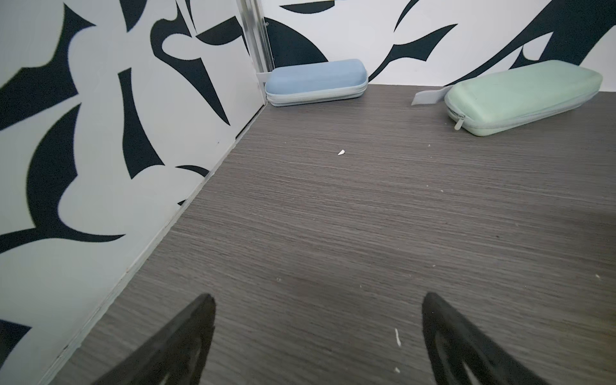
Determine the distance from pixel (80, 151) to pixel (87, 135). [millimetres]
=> It's about 16 mm.
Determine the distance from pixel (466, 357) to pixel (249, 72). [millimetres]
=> It's about 486 mm.
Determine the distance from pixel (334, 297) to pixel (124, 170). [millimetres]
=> It's about 270 mm.
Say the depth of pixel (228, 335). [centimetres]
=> It's 16.4 cm away.
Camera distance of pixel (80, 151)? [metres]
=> Approximately 0.212 m.
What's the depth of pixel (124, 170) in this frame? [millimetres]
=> I'd estimate 252 mm.
